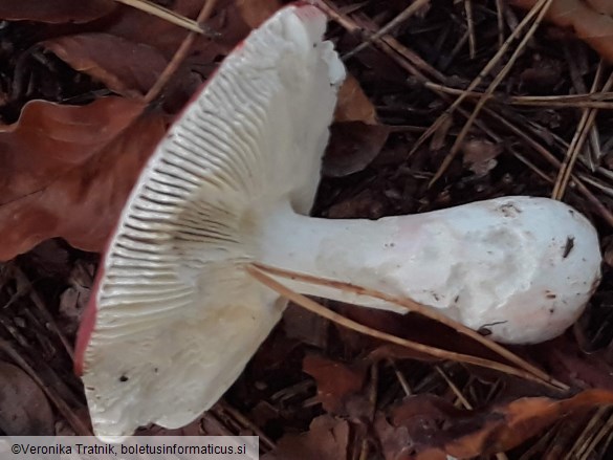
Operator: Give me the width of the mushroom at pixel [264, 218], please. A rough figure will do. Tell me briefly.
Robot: Best guess: 8 cm.
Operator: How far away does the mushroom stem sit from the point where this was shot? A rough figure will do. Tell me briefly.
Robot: 22 cm, roughly.
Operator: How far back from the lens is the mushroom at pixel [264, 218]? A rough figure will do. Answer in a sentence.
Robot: It's roughly 22 cm from the lens.
